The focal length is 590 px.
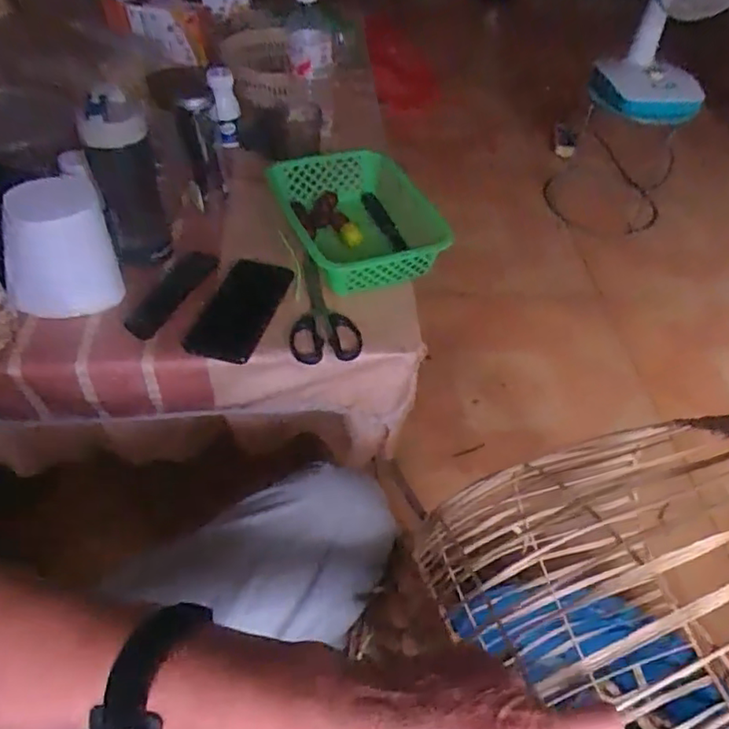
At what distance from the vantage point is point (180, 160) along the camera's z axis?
80.5cm

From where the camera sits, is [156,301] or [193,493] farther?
[193,493]

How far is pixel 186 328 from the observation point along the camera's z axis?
67.2 cm

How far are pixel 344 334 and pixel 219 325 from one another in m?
0.141

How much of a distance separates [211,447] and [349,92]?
0.789 m

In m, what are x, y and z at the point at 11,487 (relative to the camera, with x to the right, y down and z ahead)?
(-0.433, 0.152, 0.756)

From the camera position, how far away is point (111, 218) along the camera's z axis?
0.733m

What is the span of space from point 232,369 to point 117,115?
0.282 meters

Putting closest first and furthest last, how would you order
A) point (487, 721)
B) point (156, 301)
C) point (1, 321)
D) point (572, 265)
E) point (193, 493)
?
point (487, 721) < point (1, 321) < point (156, 301) < point (193, 493) < point (572, 265)

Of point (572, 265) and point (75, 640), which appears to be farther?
point (572, 265)

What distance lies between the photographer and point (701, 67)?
1.453 meters

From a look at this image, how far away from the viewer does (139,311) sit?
27.35 inches

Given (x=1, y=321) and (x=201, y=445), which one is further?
(x=201, y=445)

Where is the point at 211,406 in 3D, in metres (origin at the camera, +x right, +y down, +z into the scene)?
(-0.179, 0.049, 0.709)

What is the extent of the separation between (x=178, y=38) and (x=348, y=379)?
2.598 feet

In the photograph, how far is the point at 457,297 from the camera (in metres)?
1.415

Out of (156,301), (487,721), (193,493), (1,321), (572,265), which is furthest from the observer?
(572,265)

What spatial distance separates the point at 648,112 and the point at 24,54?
4.261 ft

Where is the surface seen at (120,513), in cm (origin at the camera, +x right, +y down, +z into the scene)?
(-31.9, 19.7, 79.8)

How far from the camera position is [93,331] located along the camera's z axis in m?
0.672

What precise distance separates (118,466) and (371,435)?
0.323m

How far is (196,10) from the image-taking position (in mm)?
1081

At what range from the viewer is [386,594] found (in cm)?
45.3
